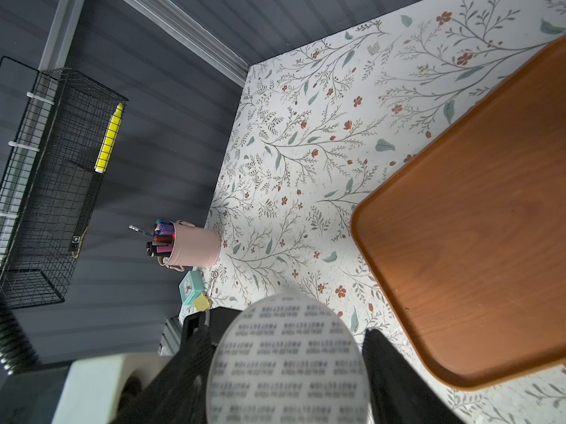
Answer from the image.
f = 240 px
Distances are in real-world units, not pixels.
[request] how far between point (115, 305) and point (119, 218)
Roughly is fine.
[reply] ~212 mm
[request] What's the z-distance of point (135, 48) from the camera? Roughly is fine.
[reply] ~551 mm
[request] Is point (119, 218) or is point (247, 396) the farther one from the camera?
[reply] Point (119, 218)
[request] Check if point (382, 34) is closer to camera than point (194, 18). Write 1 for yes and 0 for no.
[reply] 1
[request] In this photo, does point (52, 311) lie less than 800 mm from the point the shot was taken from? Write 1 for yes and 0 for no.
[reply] 1
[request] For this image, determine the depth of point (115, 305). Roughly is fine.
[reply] ~624 mm
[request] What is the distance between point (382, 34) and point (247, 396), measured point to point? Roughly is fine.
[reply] ~484 mm
